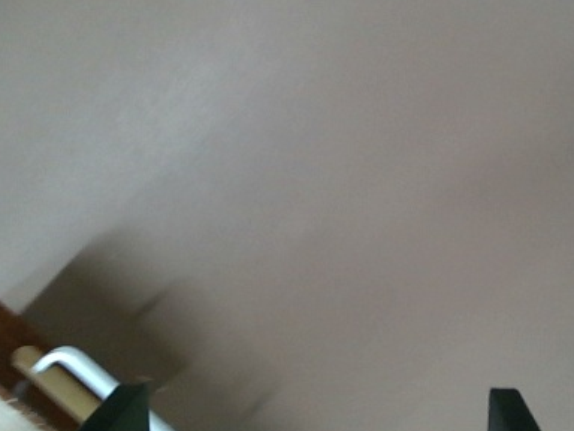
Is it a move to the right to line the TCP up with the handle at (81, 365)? No
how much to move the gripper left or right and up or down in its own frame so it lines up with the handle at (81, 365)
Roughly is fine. Left: 23cm and down: 13cm
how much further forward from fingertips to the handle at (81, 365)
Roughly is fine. 32cm
